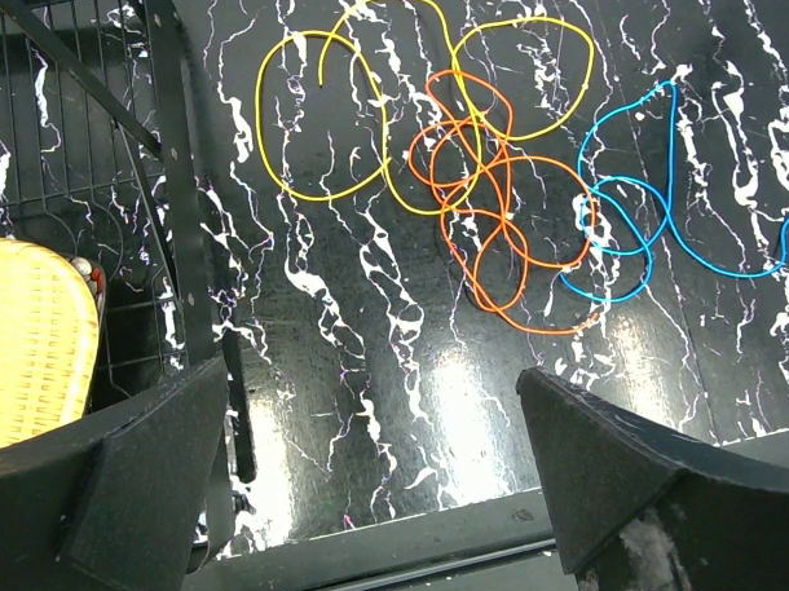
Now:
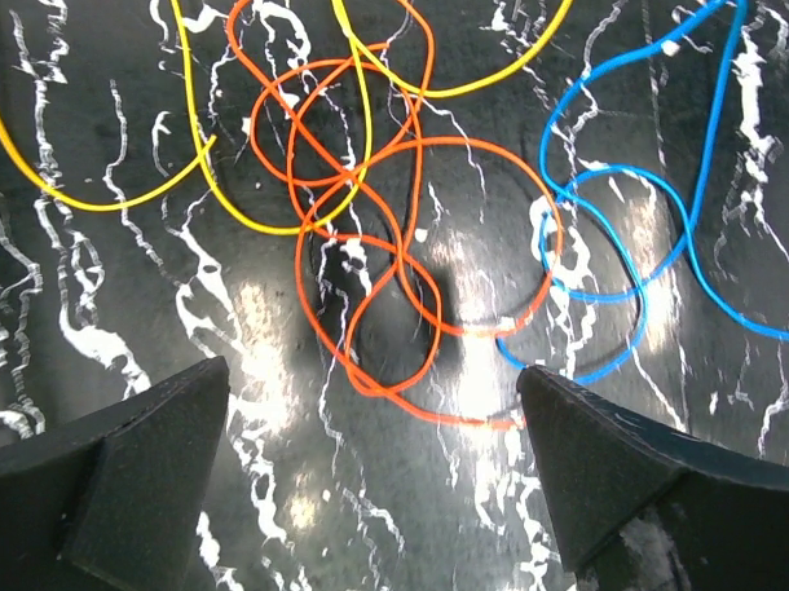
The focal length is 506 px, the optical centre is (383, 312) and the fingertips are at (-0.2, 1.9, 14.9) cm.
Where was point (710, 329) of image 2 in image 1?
[691, 273]
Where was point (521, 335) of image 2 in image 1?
[576, 276]
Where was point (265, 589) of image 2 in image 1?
[413, 459]
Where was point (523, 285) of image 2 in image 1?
[573, 245]
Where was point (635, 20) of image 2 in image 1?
[618, 102]
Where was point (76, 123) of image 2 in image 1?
[305, 152]
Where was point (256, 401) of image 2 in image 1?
[409, 319]
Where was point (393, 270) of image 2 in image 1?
[495, 236]
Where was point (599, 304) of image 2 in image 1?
[621, 257]
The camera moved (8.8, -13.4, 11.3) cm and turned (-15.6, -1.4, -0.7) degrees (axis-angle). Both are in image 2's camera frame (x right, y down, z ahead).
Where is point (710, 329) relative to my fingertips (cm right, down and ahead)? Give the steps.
Same point in image 1: (691, 273)
Lens distortion: small
Corrected for the turn = (691, 273) rotated by (15.6, 1.4, 0.7) degrees = (729, 130)
Parallax in y = 130 - 329 = -199 px
Pixels from centre = 130 - 312 = -182 px
Depth = (focal length * move down - pixels from centre * move ahead) / parallax = (506 * (-13.4) - (-182) * 11.3) / (-199) = (-6780.4 - (-2056.6)) / (-199) = -4723.8 / (-199) = 23.7 cm
Right of the camera ~ 15.5 cm
Down from the camera ~ 0.8 cm
Offset = (right, down, depth) - fingertips = (15.5, 0.8, 23.7) - (-0.2, 1.9, 14.9) = (15.7, -1.1, 8.8) cm
Between the fingers? no
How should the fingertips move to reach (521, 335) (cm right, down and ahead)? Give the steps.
Same point in image 1: (576, 276)
Lens distortion: small
Corrected for the turn = (576, 276) rotated by (15.6, 1.4, 0.7) degrees = (604, 133)
Parallax in y = 133 - 335 = -202 px
Pixels from centre = 133 - 312 = -179 px
Depth = (focal length * move down - pixels from centre * move ahead) / parallax = (506 * (-13.4) - (-179) * 11.3) / (-202) = (-6780.4 - (-2022.7)) / (-202) = -4757.7 / (-202) = 23.6 cm
Right of the camera = (x - centre x) * depth / focal length = (521 - 383) * 23.6 / 506 = 6.4 cm
Down from the camera = (y - centre y) * depth / focal length = (335 - 312) * 23.6 / 506 = 1.1 cm
Offset = (right, down, depth) - fingertips = (6.4, 1.1, 23.6) - (-0.2, 1.9, 14.9) = (6.6, -0.8, 8.7) cm
Between the fingers? no
